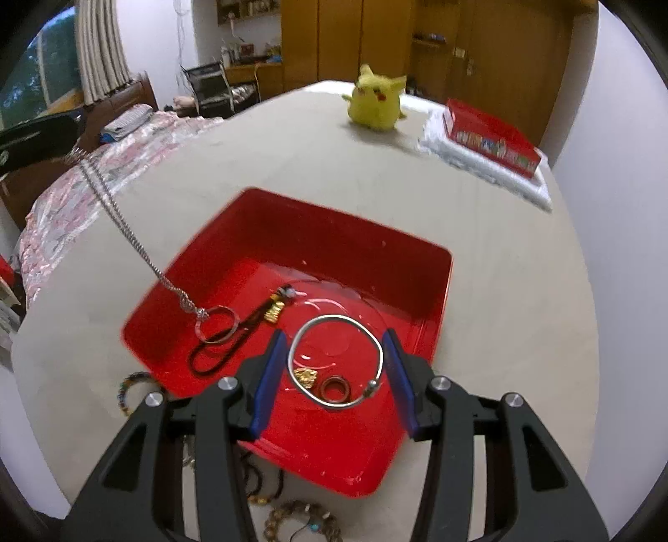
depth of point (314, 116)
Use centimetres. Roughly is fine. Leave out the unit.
60
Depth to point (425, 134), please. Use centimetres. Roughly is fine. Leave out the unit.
54
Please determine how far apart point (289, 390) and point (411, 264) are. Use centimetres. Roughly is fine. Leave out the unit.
18
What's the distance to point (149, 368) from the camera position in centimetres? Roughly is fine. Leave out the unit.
16
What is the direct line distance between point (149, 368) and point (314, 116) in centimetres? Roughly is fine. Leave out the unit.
67
